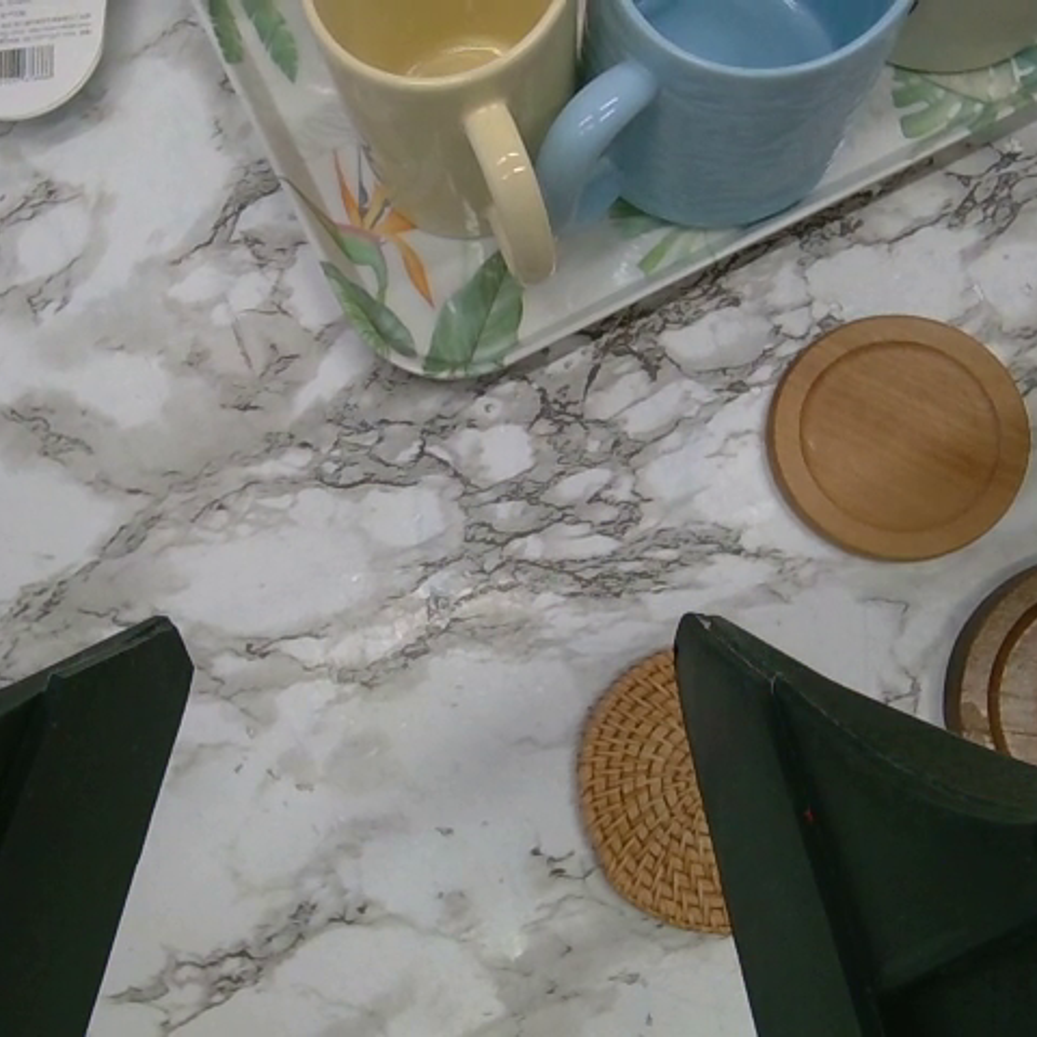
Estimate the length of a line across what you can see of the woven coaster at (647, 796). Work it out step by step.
True span ≈ 8.3 cm
Opposite edges: (614, 682), (665, 920)
Span in pixels = sqrt((665 - 614)^2 + (920 - 682)^2) = 243 px
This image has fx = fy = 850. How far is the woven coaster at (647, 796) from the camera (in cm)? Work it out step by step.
Depth = focal length * true span / span in pixels = 850 * 8.3 / 243 = 29.0 cm
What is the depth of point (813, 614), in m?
0.302
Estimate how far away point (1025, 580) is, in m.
0.287
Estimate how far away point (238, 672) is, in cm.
31.8
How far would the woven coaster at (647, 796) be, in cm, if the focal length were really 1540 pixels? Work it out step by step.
Depth = focal length * true span / span in pixels = 1540 * 8.3 / 243 = 52.6 cm
